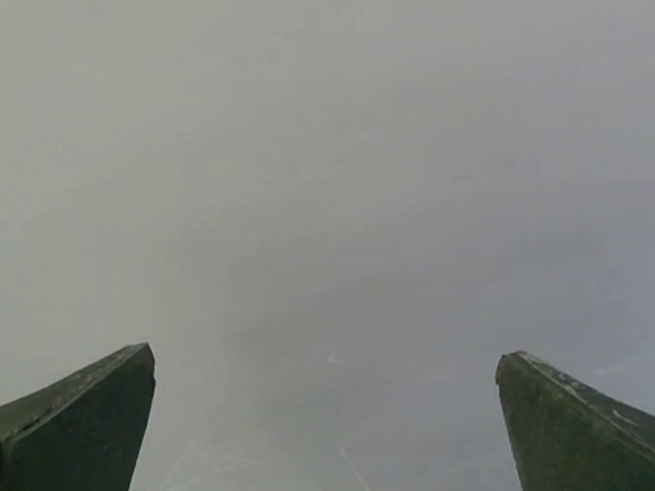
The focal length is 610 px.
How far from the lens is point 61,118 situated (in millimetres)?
148

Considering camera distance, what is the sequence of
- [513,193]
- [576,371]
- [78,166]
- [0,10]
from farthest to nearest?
[576,371], [513,193], [78,166], [0,10]

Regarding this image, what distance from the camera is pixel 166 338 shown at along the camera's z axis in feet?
0.625

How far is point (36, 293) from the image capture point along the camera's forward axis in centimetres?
17.4

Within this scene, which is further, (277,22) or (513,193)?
(513,193)

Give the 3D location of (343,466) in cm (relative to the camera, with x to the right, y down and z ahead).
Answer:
(0.6, 9.0, 24.2)

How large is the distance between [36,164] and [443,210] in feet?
0.359

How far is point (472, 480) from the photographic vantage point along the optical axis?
10.31 inches

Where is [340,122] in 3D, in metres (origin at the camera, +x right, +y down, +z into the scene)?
(0.003, -0.031, 0.158)

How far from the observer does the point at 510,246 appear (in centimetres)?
18.9

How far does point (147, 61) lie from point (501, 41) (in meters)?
0.085

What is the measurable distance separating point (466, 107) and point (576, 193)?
0.156ft

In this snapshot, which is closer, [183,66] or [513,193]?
[183,66]

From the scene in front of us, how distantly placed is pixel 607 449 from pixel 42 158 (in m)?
0.139

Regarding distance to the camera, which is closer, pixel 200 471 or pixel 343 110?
pixel 343 110

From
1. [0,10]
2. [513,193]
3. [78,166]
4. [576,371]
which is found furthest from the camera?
[576,371]

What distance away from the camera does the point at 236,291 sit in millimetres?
184

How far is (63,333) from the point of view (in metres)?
0.183

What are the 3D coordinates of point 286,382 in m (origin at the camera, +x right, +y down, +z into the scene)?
(-0.014, 0.048, 0.209)

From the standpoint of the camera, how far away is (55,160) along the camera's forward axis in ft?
0.502

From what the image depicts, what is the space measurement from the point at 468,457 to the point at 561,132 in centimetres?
14.6

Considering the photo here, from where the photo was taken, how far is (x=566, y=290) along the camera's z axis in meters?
0.203

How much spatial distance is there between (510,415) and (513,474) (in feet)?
0.039
